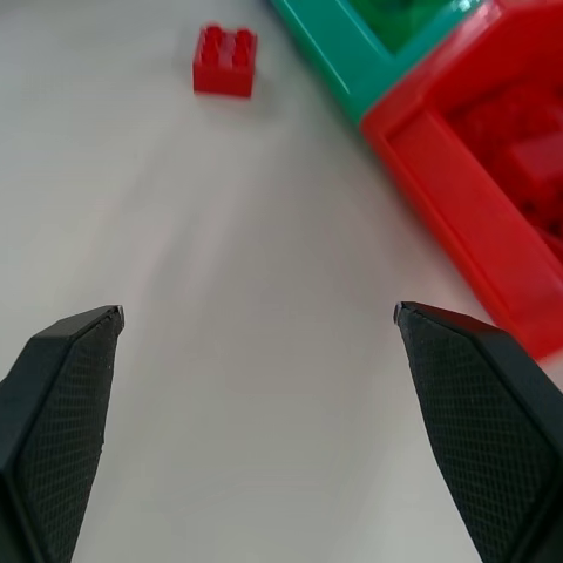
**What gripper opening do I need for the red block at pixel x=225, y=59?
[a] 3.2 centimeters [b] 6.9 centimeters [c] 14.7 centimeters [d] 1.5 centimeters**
[a]

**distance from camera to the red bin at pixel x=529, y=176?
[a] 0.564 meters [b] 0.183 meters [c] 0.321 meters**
[b]

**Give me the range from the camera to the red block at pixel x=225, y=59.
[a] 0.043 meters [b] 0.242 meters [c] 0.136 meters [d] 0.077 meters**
[b]

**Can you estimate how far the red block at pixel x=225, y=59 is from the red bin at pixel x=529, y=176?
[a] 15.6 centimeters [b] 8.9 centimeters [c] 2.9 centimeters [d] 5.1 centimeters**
[a]

